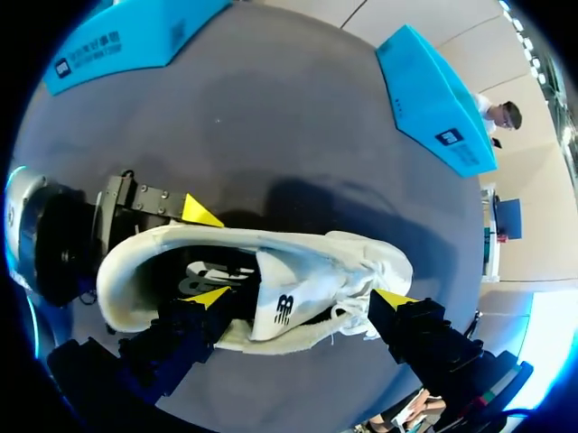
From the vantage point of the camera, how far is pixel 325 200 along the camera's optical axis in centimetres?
22.5

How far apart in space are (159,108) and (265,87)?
142 millimetres

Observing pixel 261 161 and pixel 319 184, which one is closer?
pixel 261 161

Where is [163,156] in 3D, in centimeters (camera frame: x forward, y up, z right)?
(15.5, 7.0, -14.7)

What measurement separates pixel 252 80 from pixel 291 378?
0.400 metres

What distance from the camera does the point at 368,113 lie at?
27.4 cm

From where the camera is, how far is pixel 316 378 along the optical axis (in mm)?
199

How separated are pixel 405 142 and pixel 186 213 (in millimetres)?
373

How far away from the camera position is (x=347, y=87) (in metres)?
0.264

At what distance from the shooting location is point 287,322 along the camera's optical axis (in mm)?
104

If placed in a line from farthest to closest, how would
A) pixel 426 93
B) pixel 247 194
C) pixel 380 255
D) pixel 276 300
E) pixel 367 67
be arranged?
pixel 367 67
pixel 426 93
pixel 247 194
pixel 380 255
pixel 276 300

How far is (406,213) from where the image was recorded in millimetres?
285

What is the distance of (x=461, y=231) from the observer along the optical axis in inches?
15.44

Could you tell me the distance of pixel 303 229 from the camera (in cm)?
21.1

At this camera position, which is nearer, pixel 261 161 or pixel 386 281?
pixel 386 281

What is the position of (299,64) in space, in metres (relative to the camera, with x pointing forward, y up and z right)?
(0.232, 0.257, -0.004)

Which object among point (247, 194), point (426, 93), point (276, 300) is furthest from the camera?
point (426, 93)

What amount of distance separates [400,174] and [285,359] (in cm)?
32.8

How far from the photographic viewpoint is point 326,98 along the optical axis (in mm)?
243

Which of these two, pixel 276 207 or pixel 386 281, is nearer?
pixel 386 281

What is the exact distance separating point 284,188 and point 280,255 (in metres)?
0.111

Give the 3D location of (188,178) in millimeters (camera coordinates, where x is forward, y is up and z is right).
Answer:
(166, 45, -116)

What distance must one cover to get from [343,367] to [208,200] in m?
0.287
